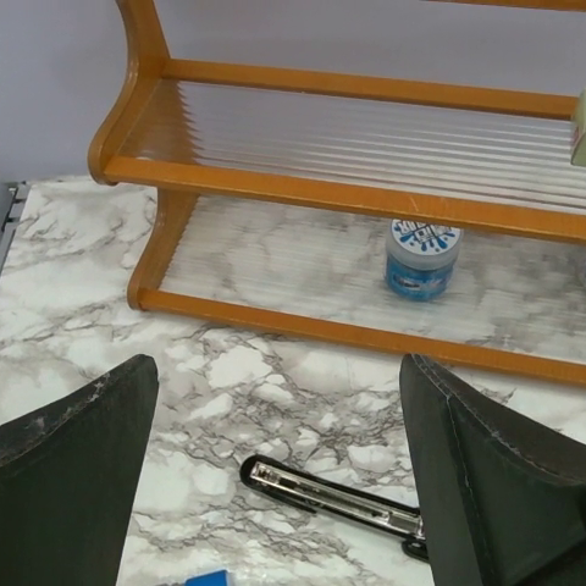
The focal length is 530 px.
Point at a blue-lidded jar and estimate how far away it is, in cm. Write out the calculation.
Position in the image: (421, 243)
Edge pixels: (387, 257), (454, 266)
Size in pixels = √((454 − 387)² + (266 − 257)²) = 68 px
Actual size ≈ 5.8 cm
Distance = focal length × actual size / size in pixels = 530 × 5.8 / 68 = 45.2 cm
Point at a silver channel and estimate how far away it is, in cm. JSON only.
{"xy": [349, 506], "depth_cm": 39.9}
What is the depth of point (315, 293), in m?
0.526
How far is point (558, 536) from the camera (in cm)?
6.2
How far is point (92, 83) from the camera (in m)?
0.535
